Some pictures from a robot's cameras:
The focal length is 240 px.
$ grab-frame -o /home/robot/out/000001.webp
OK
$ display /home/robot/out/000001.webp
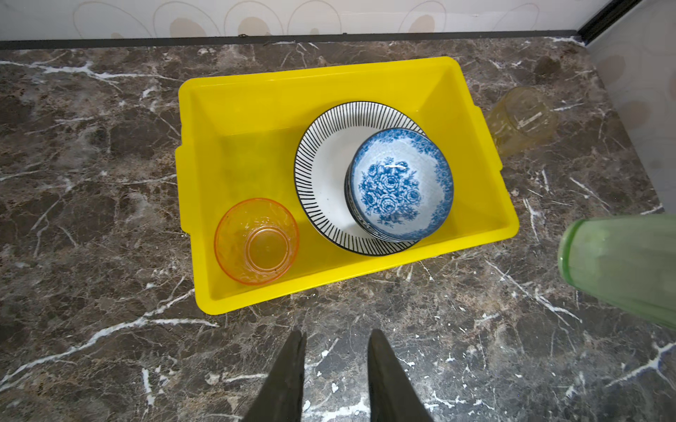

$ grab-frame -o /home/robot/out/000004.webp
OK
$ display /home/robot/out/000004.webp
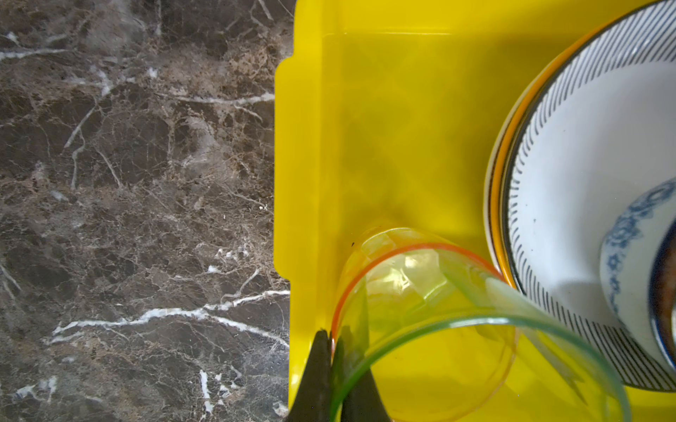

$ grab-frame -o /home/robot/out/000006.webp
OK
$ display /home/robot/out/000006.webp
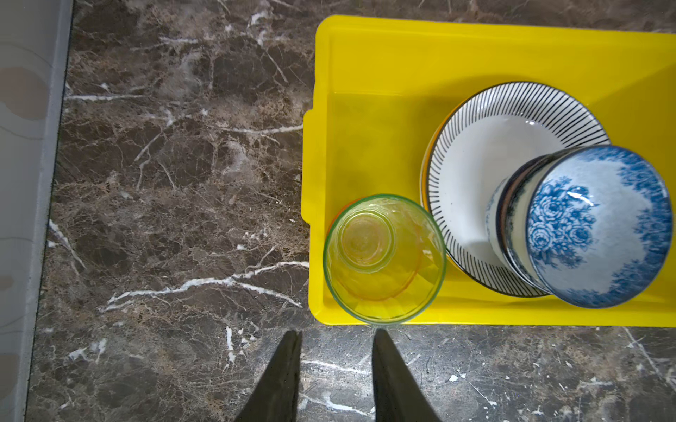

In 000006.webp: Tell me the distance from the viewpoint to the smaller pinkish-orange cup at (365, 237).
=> About 25.5 centimetres.
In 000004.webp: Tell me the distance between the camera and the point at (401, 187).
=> Looks like 19.0 centimetres.
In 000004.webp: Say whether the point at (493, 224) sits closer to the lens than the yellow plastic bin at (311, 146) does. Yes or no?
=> no
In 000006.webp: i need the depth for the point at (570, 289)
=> 19.4 centimetres, roughly.
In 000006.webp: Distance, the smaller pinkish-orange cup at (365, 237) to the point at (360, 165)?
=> Just about 8.7 centimetres.
